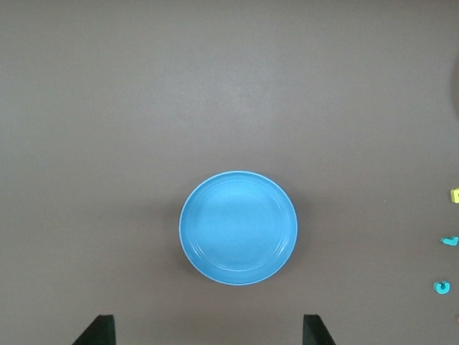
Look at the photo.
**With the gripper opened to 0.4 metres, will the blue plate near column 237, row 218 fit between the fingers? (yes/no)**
yes

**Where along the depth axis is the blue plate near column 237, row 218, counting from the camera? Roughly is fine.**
About 55 centimetres from the camera.

